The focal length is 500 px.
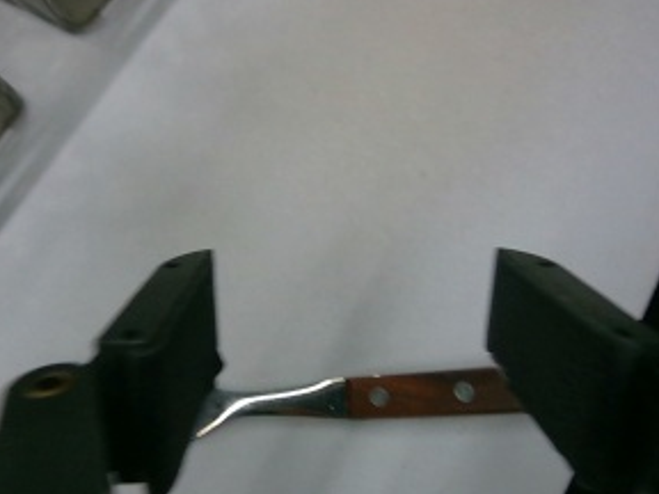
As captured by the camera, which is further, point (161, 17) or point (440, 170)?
point (161, 17)

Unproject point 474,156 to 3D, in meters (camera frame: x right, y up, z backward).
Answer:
(0.055, 0.034, -0.189)

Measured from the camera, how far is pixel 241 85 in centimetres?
20.2

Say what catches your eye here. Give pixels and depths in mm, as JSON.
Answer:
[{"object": "fork", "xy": [369, 394], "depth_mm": 159}]

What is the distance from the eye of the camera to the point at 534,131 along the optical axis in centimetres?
19.2

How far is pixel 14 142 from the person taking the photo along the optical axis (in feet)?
0.647

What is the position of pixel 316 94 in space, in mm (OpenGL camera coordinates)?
(-5, 61, -199)

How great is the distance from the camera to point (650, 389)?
6.7 cm

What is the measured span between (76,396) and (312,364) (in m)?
0.111

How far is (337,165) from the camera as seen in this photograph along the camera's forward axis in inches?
7.48

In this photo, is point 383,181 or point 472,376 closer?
point 472,376

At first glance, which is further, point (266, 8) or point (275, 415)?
point (266, 8)

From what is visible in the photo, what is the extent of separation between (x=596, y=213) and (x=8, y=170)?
0.226m

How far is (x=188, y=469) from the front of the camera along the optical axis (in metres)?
0.159

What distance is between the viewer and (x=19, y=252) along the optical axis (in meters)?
0.183

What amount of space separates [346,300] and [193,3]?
0.482ft

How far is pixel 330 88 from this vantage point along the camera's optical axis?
20.0 centimetres

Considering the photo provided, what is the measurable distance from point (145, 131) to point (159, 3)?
6.3 centimetres
